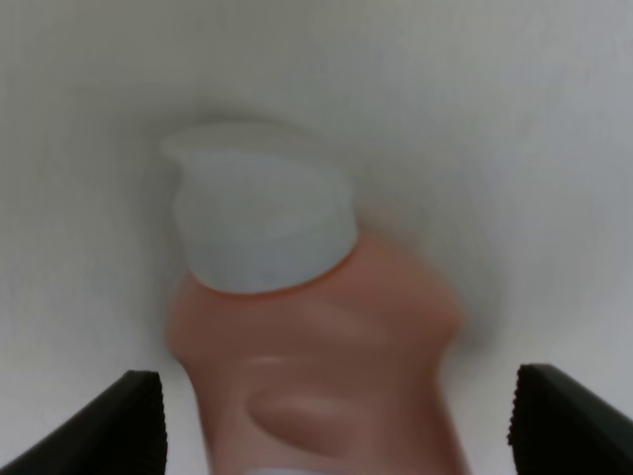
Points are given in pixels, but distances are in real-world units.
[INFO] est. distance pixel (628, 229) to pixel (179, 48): 85 mm
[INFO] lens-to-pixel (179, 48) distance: 91 mm
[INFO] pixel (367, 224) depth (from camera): 110 mm
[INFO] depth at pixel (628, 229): 112 mm
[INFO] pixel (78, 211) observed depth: 103 mm
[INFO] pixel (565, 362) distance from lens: 127 mm
